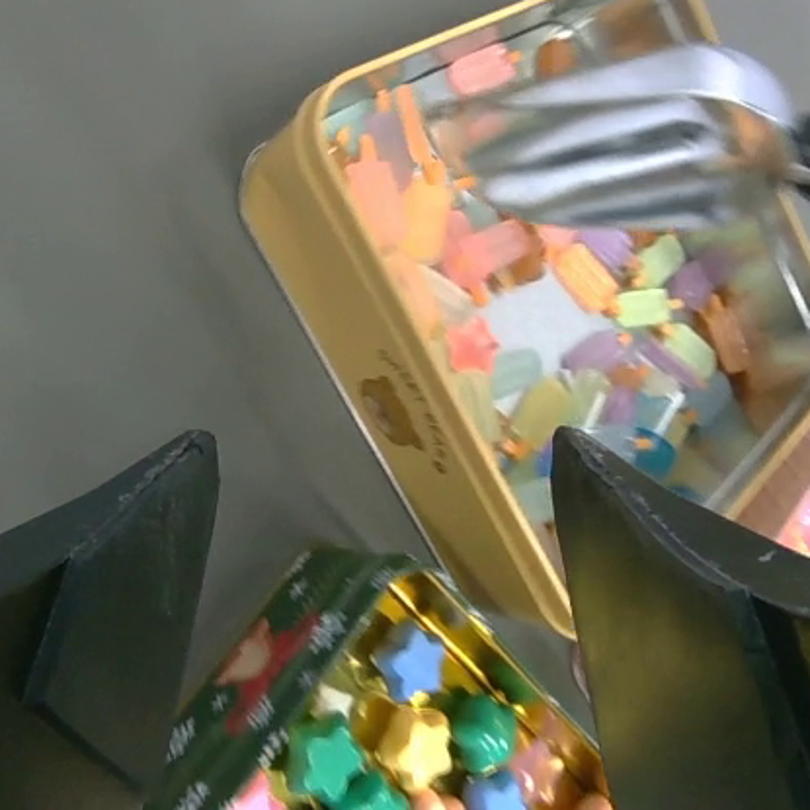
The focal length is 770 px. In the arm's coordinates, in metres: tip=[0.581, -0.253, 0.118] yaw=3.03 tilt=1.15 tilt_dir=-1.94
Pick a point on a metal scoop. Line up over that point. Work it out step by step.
Metal scoop: pixel (668, 139)
Where the gripper would land: (237, 472)
Error right in the image ≈ 0.094 m
Error up in the image ≈ 0.091 m
Image right, in the arm's axes = (cos(yaw), sin(yaw)) = (cos(3.03), sin(3.03)) = (-0.994, 0.111)
Image up, in the arm's axes = (-sin(yaw), cos(yaw)) = (-0.111, -0.994)
Move = error right * image right + error up * image up = 0.094 * (-0.994, 0.111) + 0.091 * (-0.111, -0.994) = (-0.104, -0.080) m
Goal = tip + move = (0.581, -0.253) + (-0.104, -0.080) = (0.477, -0.333) m
Distance to move = sqrt((-0.104)^2 + (-0.080)^2) = 0.131 m
Lined up already (within 0.02 m)? 0.131 >= 0.02, so no
